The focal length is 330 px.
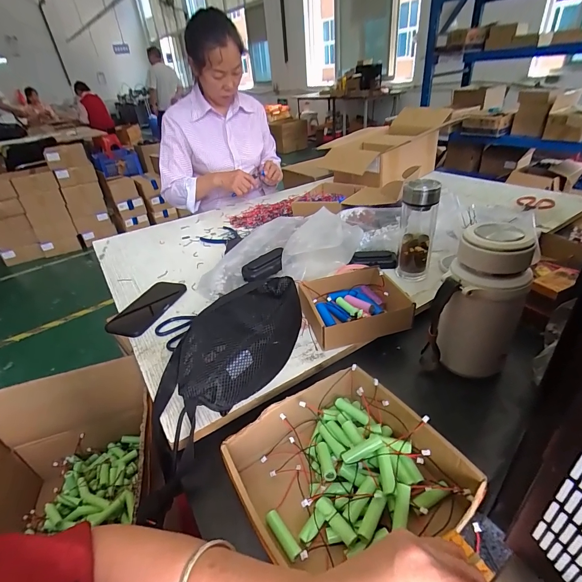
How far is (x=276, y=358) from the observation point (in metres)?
0.488

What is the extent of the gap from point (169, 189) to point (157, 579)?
1.178 meters

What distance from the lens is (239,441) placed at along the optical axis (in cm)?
39.9

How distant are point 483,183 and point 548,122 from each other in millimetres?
1758

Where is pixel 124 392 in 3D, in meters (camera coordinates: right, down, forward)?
(-0.331, 0.201, 0.665)

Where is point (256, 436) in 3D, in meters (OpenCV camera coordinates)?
(-0.042, 0.181, 0.414)

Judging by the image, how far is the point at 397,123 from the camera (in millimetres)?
1301

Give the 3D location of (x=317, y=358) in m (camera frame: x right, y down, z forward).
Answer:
(0.042, 0.106, 0.526)

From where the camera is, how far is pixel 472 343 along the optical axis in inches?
18.44

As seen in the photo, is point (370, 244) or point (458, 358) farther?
point (370, 244)

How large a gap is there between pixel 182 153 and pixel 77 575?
1271 millimetres

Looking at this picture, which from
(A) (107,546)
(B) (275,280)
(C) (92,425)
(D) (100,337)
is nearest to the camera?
(A) (107,546)

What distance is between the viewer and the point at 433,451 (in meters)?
0.361

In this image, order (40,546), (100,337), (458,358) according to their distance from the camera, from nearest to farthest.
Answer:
(40,546), (458,358), (100,337)

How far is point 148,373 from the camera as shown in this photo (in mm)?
525

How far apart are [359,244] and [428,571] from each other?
24.12 inches

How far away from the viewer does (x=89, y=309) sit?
2.331 meters

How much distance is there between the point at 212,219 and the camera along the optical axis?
1.115 m

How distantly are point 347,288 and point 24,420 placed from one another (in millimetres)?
658

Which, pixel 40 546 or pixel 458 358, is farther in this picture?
pixel 458 358

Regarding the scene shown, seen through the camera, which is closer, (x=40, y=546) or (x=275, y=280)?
(x=40, y=546)

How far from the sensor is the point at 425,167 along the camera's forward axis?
49.80 inches

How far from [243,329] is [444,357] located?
0.306 m
